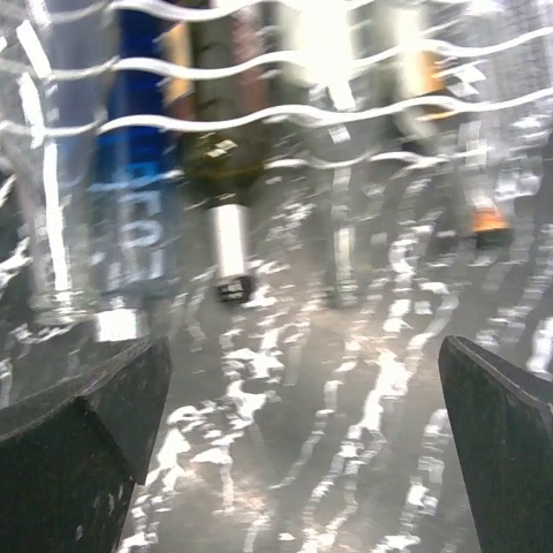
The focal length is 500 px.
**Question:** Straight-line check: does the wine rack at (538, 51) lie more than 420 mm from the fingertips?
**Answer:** No

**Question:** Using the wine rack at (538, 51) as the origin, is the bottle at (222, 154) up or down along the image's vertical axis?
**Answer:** Down

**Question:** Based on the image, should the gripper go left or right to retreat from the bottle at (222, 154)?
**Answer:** Right

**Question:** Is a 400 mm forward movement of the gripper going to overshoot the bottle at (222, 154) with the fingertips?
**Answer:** Yes

